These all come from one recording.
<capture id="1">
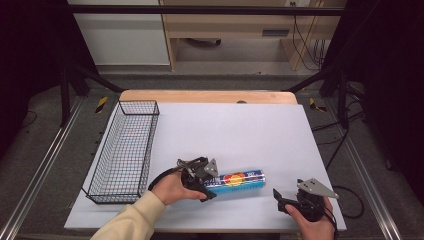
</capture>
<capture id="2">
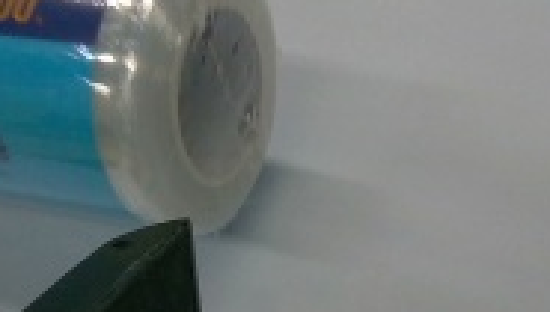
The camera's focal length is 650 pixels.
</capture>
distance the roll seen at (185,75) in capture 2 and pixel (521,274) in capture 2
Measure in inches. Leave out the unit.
3.4
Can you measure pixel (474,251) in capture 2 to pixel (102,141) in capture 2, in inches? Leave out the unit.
3.4
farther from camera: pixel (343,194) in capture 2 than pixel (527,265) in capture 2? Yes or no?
yes
